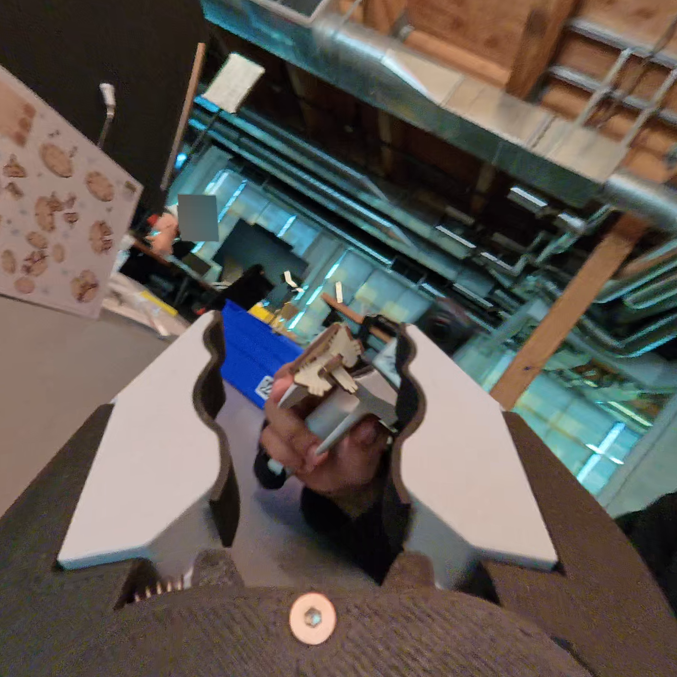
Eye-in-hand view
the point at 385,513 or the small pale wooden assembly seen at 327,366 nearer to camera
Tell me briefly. Looks like the point at 385,513.
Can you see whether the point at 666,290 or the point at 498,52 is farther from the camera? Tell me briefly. The point at 498,52, I'd say.
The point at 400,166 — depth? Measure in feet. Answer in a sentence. It's 15.7 feet away.
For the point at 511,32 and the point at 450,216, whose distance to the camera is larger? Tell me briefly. The point at 450,216, I'd say.
